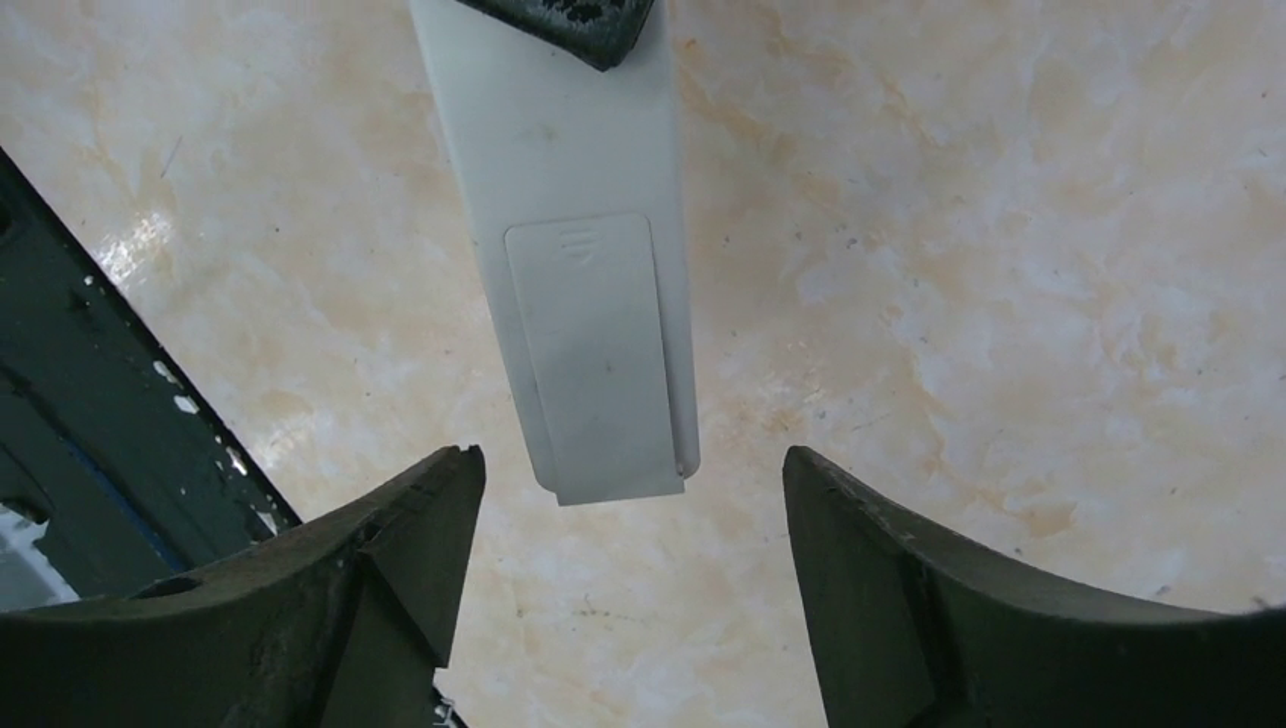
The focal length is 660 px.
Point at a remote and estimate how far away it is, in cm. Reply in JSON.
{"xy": [570, 152], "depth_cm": 9.8}
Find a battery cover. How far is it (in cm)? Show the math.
Location: (593, 364)
Opposite edges: (532, 367), (663, 350)
Size in the image = sqrt((663 - 532)**2 + (367 - 350)**2) = 132 px
Physical size ~ 2.4 cm
Depth = focal length * physical size / size in the image = 660 * 2.4 / 132 = 12.0 cm
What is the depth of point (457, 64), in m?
0.090
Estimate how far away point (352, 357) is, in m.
0.272
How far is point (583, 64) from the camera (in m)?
0.091
